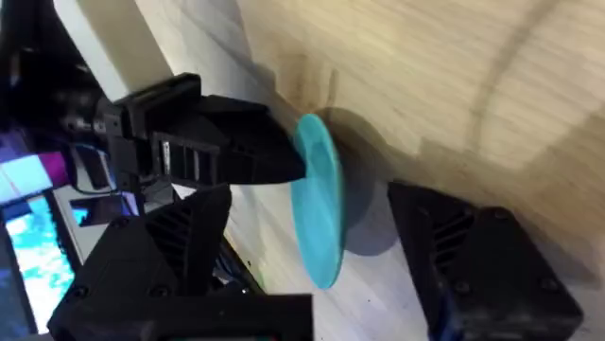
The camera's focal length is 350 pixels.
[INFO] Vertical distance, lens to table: 14.9 cm.
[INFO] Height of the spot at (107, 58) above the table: 10.3 cm.
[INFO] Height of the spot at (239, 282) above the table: 1.6 cm.
